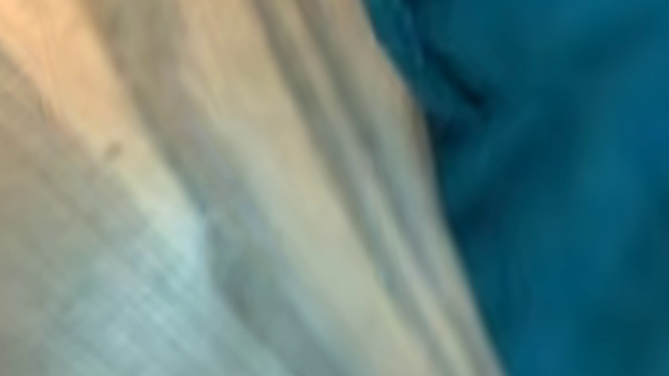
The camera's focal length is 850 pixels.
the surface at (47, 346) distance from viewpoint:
19.2 cm
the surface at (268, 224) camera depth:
17.4 cm
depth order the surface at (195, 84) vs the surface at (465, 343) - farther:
The surface at (465, 343)
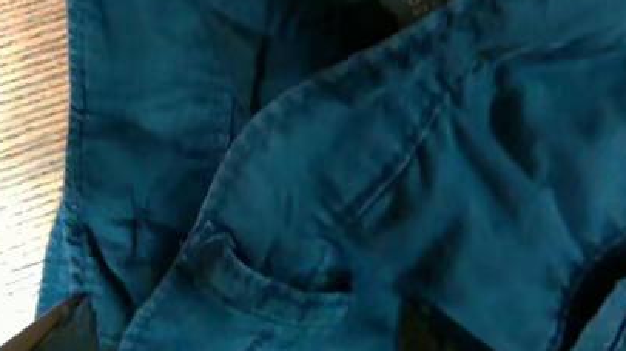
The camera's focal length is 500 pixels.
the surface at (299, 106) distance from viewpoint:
10.5 cm
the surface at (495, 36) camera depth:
11.3 cm
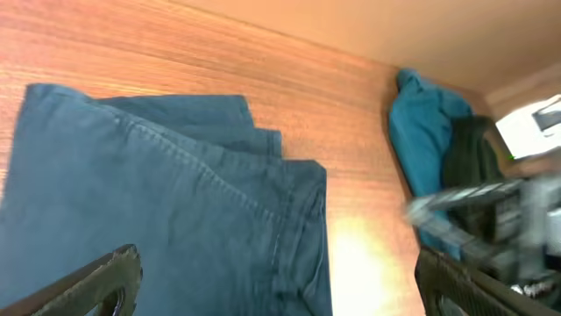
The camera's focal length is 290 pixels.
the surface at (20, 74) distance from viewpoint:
24.6 cm
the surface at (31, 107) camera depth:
23.9 cm
